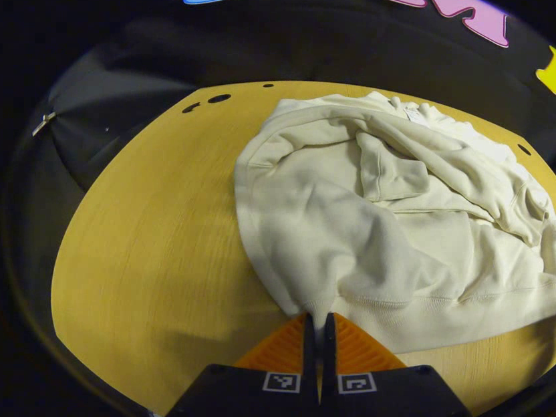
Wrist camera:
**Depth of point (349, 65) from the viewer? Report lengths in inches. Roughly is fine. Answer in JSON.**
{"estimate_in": 15}

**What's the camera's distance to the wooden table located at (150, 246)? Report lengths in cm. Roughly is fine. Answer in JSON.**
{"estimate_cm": 19}

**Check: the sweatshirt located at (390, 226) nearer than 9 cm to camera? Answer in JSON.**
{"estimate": false}

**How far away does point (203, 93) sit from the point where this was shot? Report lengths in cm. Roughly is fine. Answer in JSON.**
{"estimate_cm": 49}

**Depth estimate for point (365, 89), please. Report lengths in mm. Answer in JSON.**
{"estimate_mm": 424}

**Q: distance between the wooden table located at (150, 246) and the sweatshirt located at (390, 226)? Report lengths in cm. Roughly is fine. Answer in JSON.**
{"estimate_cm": 23}

